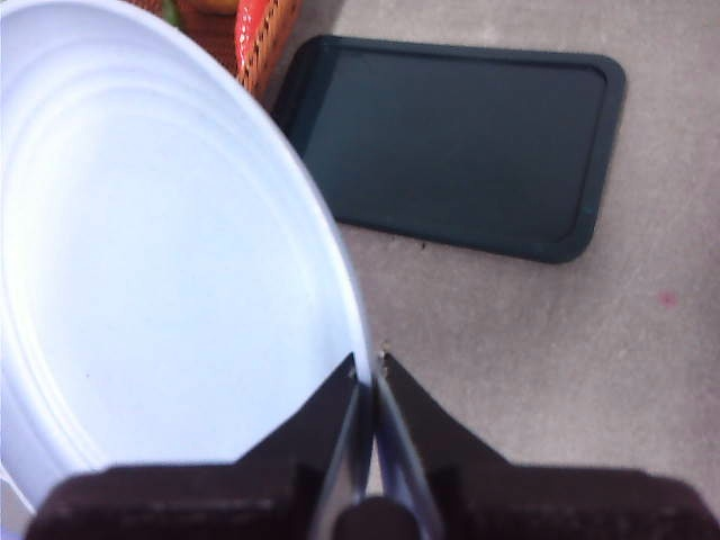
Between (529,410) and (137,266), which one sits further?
(529,410)

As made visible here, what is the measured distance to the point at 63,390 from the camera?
197 millimetres

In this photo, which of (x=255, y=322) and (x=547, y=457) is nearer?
(x=255, y=322)

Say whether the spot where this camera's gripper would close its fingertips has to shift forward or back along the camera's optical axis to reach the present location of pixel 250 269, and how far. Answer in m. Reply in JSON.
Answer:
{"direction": "forward", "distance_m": 0.033}

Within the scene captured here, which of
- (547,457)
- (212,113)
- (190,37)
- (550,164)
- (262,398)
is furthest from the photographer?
(190,37)

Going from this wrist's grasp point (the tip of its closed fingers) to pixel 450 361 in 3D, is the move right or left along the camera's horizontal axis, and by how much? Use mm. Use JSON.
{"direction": "right", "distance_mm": 54}

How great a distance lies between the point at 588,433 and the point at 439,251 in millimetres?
151

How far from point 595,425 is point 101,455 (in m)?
0.266

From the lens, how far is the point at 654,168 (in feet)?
1.138

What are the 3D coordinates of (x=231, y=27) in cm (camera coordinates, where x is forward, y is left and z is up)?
(47.7, 12.9, 22.6)

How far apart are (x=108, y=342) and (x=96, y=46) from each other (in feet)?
0.332

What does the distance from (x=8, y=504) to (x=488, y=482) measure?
47.6 centimetres

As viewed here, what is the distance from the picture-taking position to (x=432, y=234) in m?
0.367

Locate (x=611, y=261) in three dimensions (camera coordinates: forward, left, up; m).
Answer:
(0.336, -0.160, 0.005)

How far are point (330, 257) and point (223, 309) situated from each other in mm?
62

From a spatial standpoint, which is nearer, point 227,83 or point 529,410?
point 227,83

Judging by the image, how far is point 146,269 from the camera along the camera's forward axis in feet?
0.571

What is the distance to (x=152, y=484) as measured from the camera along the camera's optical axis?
5.5cm

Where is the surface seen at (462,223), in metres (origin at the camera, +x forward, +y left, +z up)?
(0.366, -0.068, 0.033)

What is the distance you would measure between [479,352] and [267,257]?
222mm

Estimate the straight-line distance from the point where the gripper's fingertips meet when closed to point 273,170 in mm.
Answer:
65

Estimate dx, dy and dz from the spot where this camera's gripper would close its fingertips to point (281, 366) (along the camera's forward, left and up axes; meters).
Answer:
(0.036, 0.028, -0.001)

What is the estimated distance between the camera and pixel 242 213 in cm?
15.2

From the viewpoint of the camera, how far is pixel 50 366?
0.197 m

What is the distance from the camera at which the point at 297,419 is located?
0.094m

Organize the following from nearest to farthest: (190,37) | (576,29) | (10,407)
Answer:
(10,407)
(576,29)
(190,37)

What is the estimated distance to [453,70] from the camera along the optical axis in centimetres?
40.7
